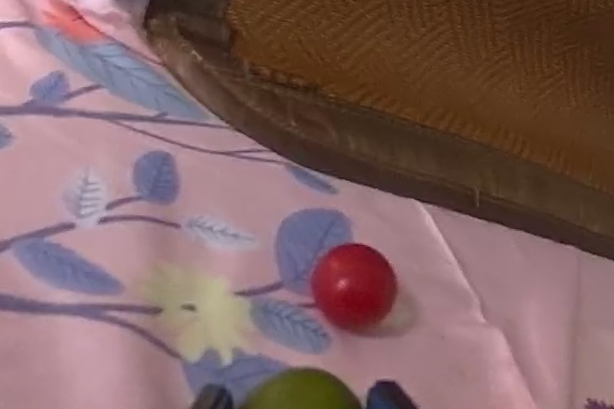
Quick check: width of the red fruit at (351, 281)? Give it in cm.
Roughly 2.5 cm.
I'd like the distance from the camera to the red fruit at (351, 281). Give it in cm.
21.0 cm from the camera.
